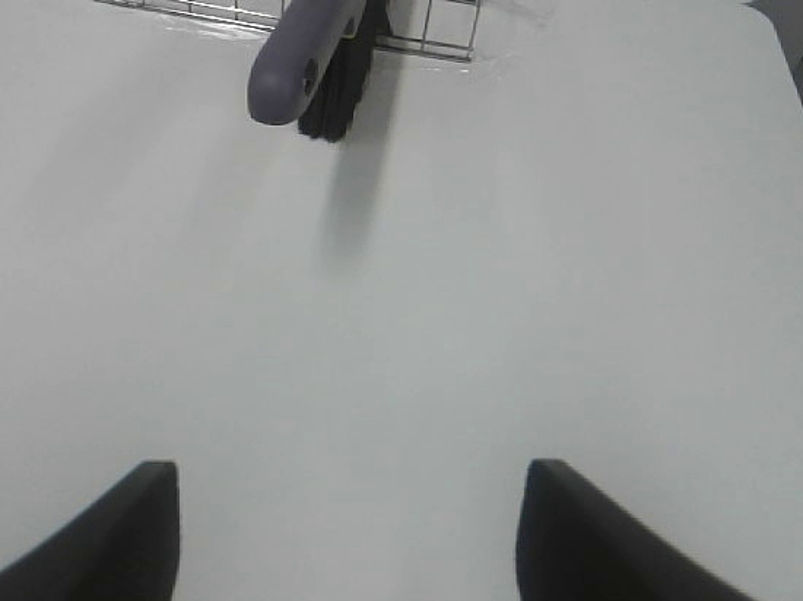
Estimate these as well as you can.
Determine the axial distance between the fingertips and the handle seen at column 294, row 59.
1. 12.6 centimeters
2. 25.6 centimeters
2.
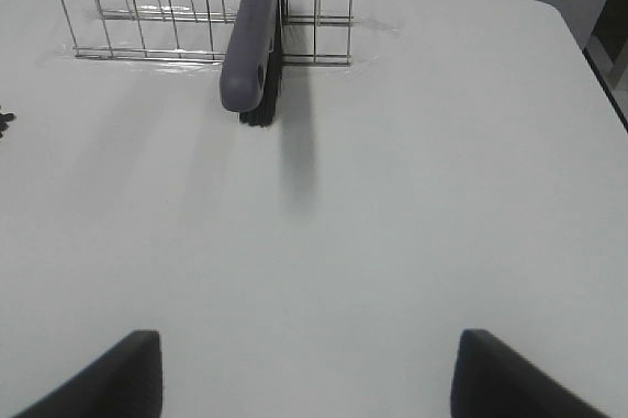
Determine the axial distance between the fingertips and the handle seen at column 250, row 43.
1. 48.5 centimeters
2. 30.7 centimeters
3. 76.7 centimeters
2.
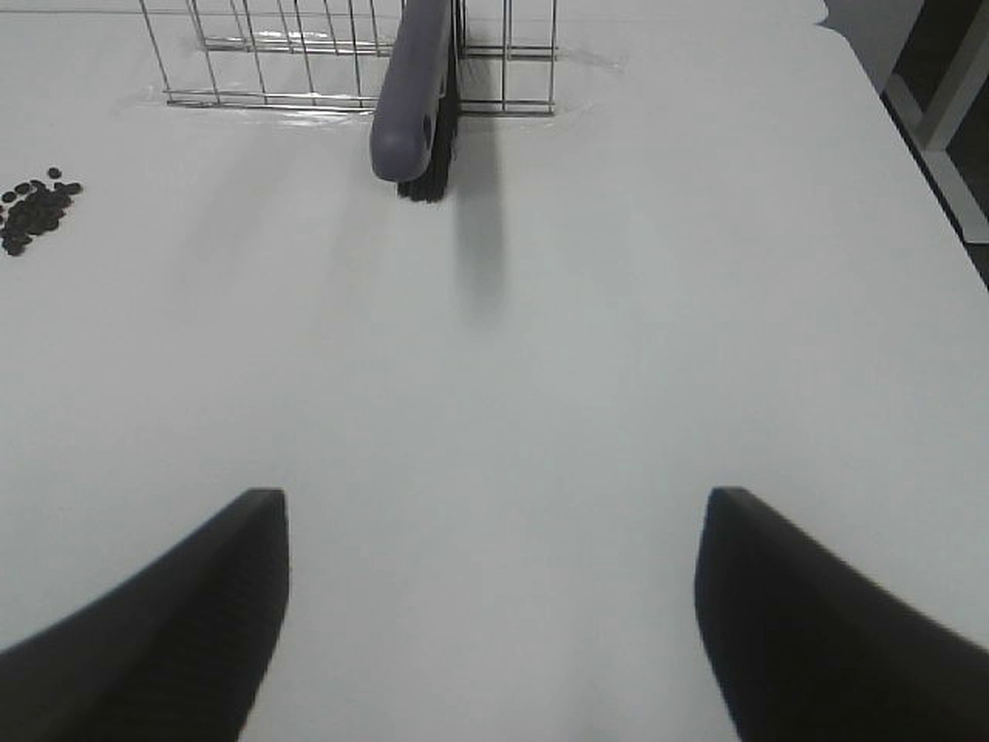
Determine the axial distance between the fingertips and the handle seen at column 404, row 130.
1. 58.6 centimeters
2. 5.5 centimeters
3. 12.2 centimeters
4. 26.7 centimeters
4.
